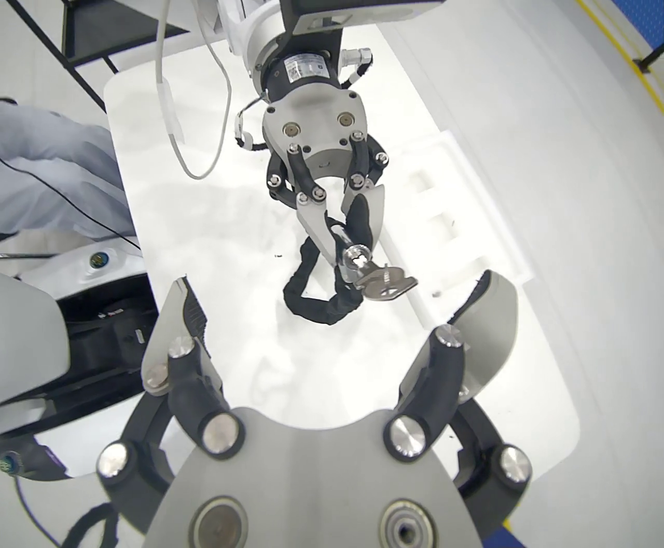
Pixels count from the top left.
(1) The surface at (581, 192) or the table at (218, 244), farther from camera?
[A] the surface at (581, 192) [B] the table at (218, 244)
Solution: [A]
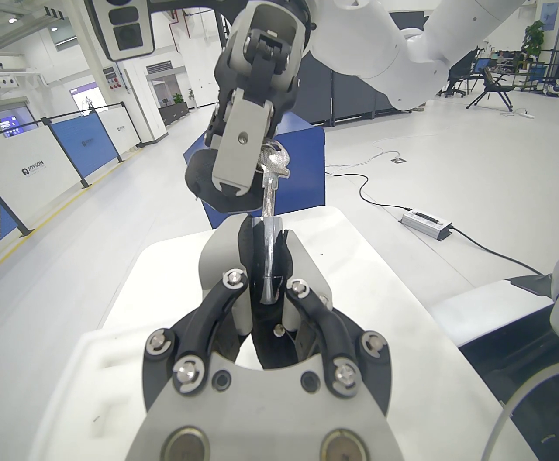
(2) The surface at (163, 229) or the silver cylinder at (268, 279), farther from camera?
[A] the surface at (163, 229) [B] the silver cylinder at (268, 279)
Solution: [A]
